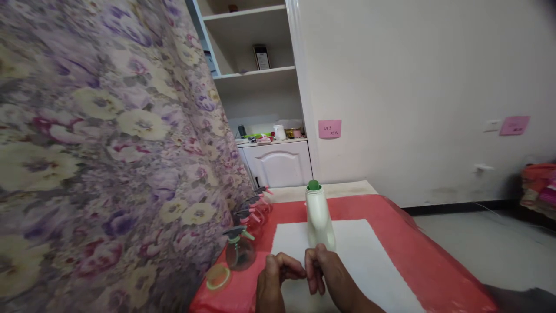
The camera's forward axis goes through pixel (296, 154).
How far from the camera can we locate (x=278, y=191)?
89.4 centimetres

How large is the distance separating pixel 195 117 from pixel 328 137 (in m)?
0.689

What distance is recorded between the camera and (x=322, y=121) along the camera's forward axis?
2.742ft

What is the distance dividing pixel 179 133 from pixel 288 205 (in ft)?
2.118

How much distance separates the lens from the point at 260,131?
1197mm

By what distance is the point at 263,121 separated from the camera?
121.2 centimetres

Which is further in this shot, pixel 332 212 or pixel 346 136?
pixel 346 136

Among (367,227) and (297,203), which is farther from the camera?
(297,203)

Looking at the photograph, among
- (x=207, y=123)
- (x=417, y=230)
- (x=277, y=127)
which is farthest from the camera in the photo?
(x=277, y=127)

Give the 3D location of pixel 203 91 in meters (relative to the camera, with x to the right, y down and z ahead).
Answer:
(-0.416, -0.376, 0.632)

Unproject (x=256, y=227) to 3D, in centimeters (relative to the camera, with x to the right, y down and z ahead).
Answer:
(-15.1, 36.7, 53.9)

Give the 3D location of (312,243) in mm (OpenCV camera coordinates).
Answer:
(52, 372, 450)

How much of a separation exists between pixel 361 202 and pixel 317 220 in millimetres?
430

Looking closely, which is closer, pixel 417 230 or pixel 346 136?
pixel 417 230

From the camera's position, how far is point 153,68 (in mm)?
367

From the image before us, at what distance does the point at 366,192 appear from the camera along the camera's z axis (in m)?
0.836

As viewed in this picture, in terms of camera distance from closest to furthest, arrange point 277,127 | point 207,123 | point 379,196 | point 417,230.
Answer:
1. point 417,230
2. point 207,123
3. point 379,196
4. point 277,127

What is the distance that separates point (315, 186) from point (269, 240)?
340 millimetres

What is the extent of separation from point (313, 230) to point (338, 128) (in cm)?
69.9

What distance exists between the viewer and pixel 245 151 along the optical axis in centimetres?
91.6

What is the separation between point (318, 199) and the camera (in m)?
0.458

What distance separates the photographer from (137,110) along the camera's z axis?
0.369m

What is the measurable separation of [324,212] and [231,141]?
24.81 inches
